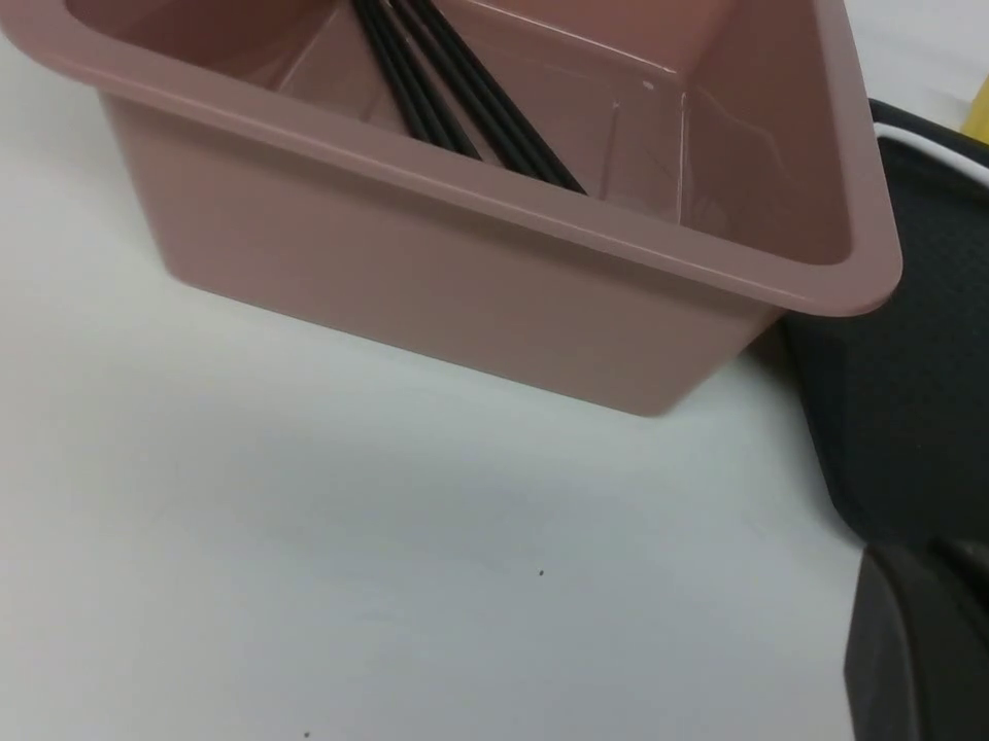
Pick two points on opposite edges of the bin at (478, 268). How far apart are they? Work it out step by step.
Actual size ≈ 20.5 cm
Edges: (142, 208), (890, 208)
Size in pixels = 890 - 142 = 748 px
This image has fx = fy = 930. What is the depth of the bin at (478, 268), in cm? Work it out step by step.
Distance = focal length × actual size / size in pixels = 930 × 20.5 / 748 = 25.5 cm
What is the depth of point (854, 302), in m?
0.225
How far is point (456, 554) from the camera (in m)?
0.249
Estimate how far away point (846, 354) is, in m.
0.354
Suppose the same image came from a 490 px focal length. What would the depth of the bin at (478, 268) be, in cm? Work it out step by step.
Distance = focal length × actual size / size in pixels = 490 × 20.5 / 748 = 13.4 cm
